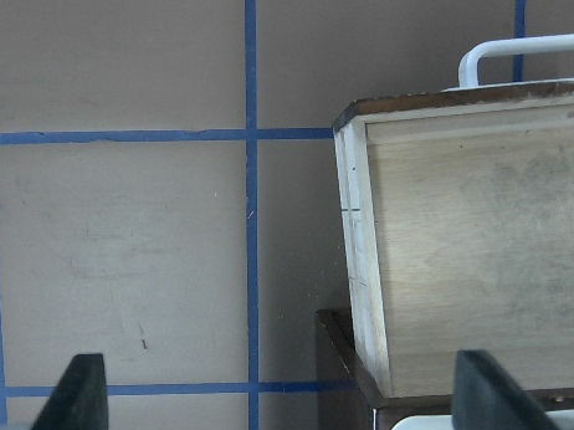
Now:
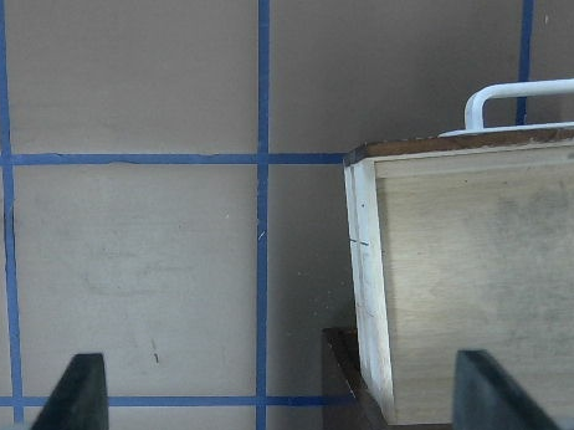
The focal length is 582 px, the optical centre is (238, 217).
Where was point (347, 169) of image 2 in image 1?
[337, 135]
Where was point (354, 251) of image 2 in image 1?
[346, 221]
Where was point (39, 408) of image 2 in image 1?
[27, 402]
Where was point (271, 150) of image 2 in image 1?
[259, 126]
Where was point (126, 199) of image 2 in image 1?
[110, 178]
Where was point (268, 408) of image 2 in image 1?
[261, 395]
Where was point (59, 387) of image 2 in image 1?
on the gripper
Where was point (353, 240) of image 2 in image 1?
[344, 209]
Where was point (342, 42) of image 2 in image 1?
[331, 13]
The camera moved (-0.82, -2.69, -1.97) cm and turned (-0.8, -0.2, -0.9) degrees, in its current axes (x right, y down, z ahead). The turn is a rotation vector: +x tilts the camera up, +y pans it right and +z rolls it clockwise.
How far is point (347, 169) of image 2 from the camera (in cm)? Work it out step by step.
Match in image 1: (337, 135)
Lens distortion: small
Without the rotation = (337, 135) rotated by (0.8, 0.2, 0.9) degrees = (341, 128)
Shift in y = 128 - 169 = -41 px
Pixels from centre = 128 - 217 = -89 px
Depth = (focal length * move down - pixels from centre * move ahead) / shift = (582 * (-2.69) - (-89) * (-1.97)) / (-41) = (-1565.58 - 175.33) / (-41) = -1740.91 / (-41) = 42.5 cm
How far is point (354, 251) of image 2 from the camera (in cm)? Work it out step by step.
Match in image 1: (346, 221)
Lens distortion: small
Without the rotation = (346, 221) rotated by (0.8, 0.2, 0.9) degrees = (348, 215)
Shift in y = 215 - 251 = -36 px
Pixels from centre = 215 - 217 = -2 px
Depth = (focal length * move down - pixels from centre * move ahead) / shift = (582 * (-2.69) - (-2) * (-1.97)) / (-36) = (-1565.58 - 3.94) / (-36) = -1569.52 / (-36) = 43.6 cm
